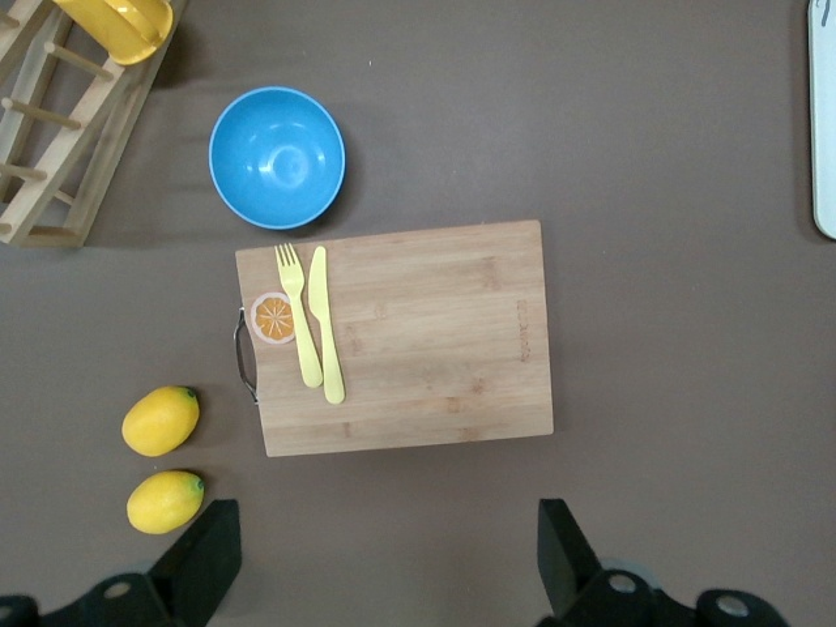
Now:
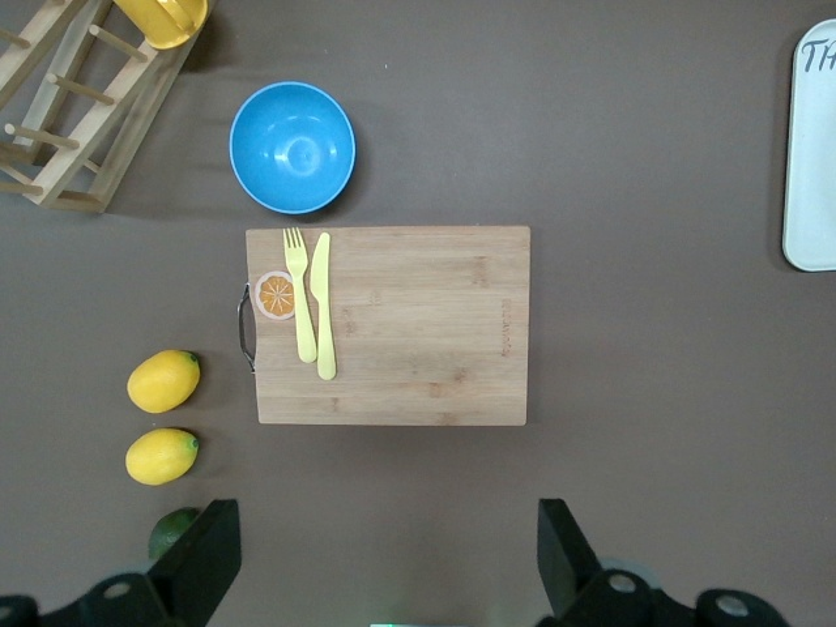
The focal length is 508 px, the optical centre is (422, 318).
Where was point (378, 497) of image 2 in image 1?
[401, 524]
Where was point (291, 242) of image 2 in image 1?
[285, 259]
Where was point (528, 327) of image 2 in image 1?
[547, 328]
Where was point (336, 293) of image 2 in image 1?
[337, 310]
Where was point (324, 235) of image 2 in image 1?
[319, 249]
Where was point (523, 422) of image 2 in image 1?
[550, 431]
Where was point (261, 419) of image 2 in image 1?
[269, 453]
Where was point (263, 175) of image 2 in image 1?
[248, 191]
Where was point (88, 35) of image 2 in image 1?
[49, 58]
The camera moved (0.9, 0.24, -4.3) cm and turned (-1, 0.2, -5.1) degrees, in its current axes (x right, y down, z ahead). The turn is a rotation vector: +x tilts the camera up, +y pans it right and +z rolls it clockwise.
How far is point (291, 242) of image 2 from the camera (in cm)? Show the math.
Match in image 1: (285, 259)
Lens distortion: small
Corrected for the turn = (285, 259) rotated by (1, -0.2, 5.1) degrees = (289, 238)
Parallax in y = 238 - 242 = -4 px, too small to triangulate
Estimated depth ≈ 58.1 cm
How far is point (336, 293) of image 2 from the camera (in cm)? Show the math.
Match in image 1: (337, 310)
Lens distortion: small
Corrected for the turn = (337, 310) rotated by (1, -0.2, 5.1) degrees = (337, 294)
Parallax in x = 337 - 336 = 1 px, too small to triangulate
Estimated depth ≈ 59.3 cm
